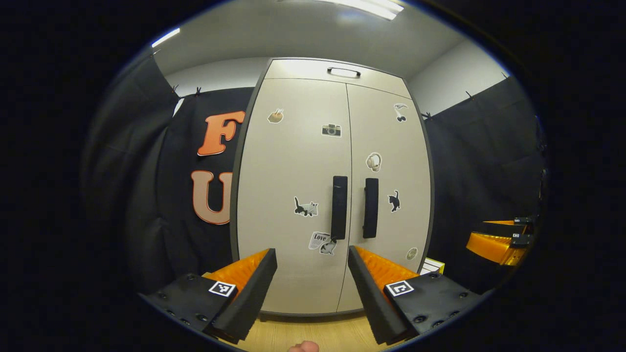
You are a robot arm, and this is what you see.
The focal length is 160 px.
If I'm looking through this camera, how far away is the spot at (426, 264)? Give it in centimetres. Roughly is fine. 37 centimetres
Work out how far the shoe cabinet near (332, 195) is from the camera's viewpoint. Give it in centimetres. Roughly is fine. 32 centimetres
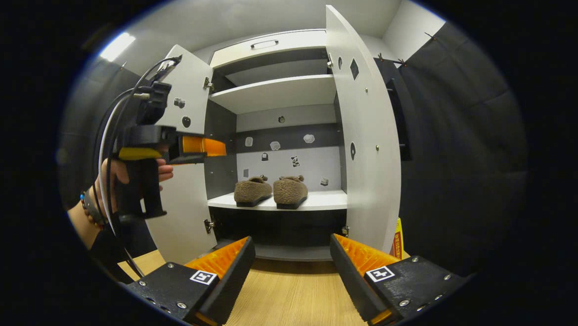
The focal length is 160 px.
If I'm looking through this camera, how far away is the spot at (221, 235)? Give it in centimetres. Roughly is fine. 56 centimetres
Work out how far the spot at (249, 155) is from the camera's viewpoint. Give it in centimetres. Roughly is fine. 81 centimetres
